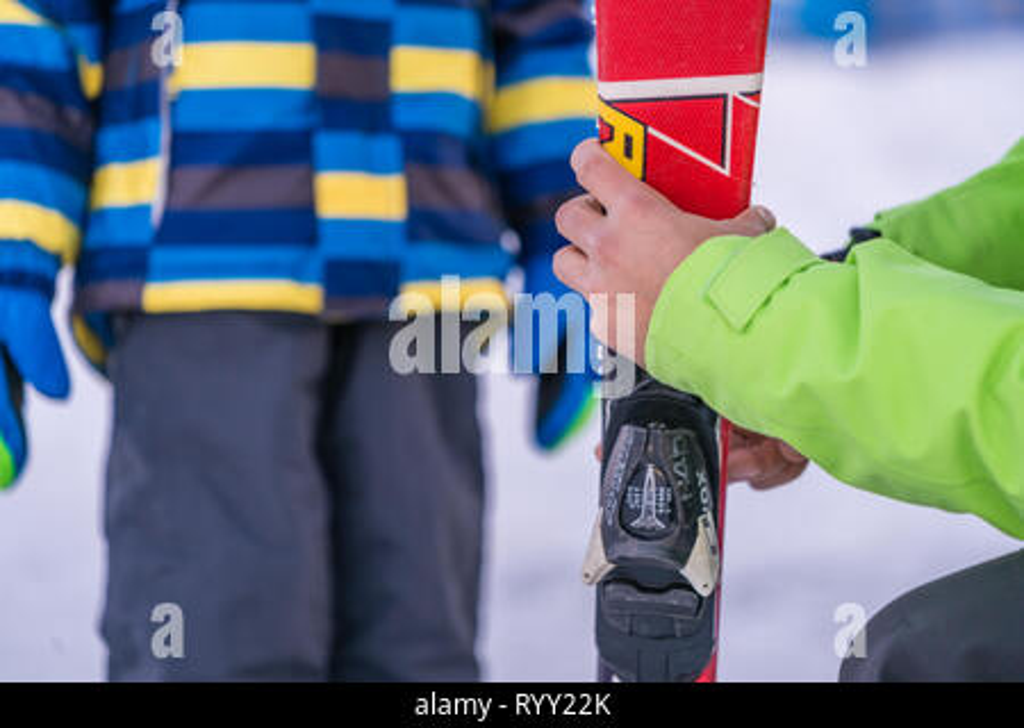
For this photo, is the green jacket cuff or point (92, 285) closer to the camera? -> the green jacket cuff
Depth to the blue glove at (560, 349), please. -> 1.47 m
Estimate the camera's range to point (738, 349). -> 0.95 m
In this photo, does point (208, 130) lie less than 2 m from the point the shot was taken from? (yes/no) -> yes
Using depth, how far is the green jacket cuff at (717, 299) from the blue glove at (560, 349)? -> 0.52 m
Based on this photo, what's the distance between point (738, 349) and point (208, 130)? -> 0.52 m
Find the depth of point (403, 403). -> 1.40 m
